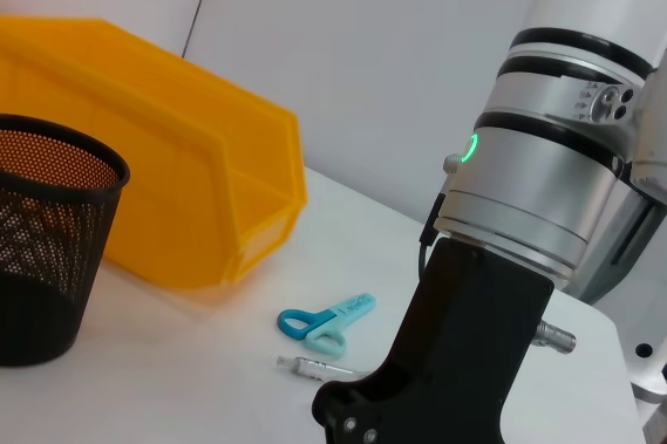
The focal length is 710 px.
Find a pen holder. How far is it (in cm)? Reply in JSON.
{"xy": [27, 240], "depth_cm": 33.4}
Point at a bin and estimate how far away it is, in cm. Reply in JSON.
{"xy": [144, 182], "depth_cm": 45.4}
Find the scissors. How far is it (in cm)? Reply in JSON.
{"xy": [325, 315], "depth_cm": 52.4}
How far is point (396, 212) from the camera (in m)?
0.839
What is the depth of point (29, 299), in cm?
35.0
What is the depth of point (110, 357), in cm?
39.8
